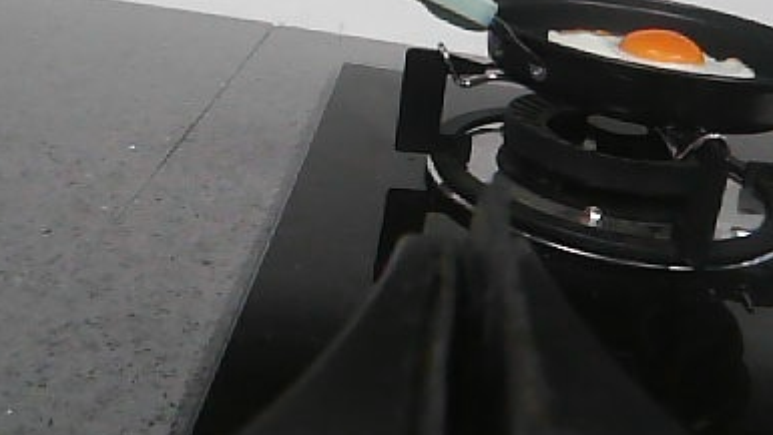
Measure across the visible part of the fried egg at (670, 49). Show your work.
True size ≈ 10.0 cm
Edges: (549, 30), (741, 61)
Size in pixels = √((741 - 549)² + (61 - 30)²) = 194 px
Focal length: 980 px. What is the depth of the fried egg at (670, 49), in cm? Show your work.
Distance = focal length × true size / size in pixels = 980 × 10.0 / 194 = 50.5 cm
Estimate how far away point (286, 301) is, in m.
0.337
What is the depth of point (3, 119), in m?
0.468
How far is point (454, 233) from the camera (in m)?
0.418
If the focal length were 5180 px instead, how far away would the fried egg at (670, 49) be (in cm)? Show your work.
Distance = focal length × true size / size in pixels = 5180 × 10.0 / 194 = 267.0 cm
